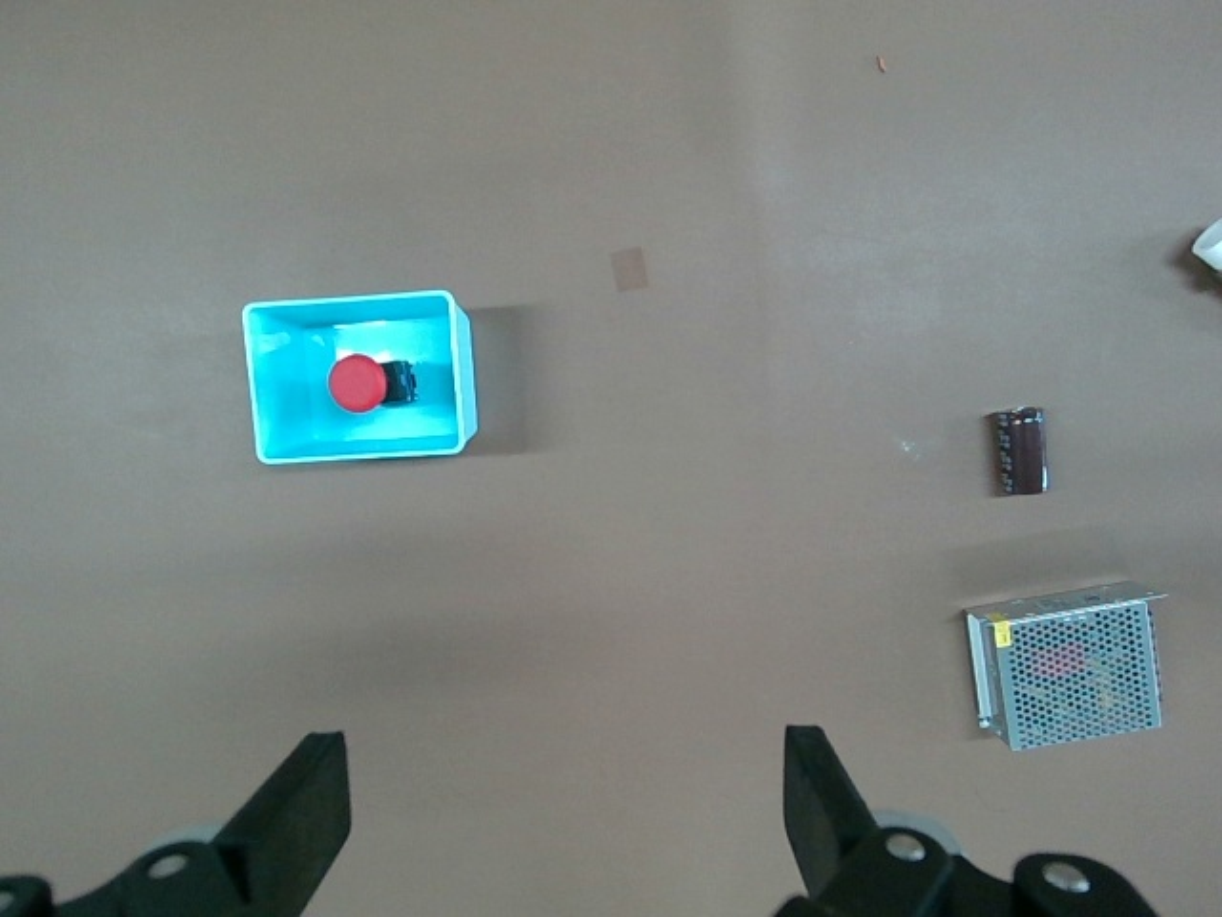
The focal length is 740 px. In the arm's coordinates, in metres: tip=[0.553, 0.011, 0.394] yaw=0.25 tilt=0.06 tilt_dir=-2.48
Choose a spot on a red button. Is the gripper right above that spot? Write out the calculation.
Red button: at (358, 377)
Going straight down, the gripper lands at: (632, 489)
Gap right in the image ≈ -0.176 m
Gap up in the image ≈ 0.088 m
Image right, in the arm's axes = (cos(yaw), sin(yaw)) = (cos(0.25), sin(0.25)) = (0.969, 0.247)
Image up, in the arm's axes = (-sin(yaw), cos(yaw)) = (-0.247, 0.969)
Move = gap right × image right + gap up × image up = -0.176 × (0.969, 0.247) + 0.088 × (-0.247, 0.969) = (-0.192, 0.042) m
New position = tip + move = (0.553, 0.011) + (-0.192, 0.042) = (0.361, 0.053) m
Length of the move = √((-0.192)² + 0.042²) = 0.197 m
Lined up (within 0.02 m)? 0.197 ≥ 0.02, so no
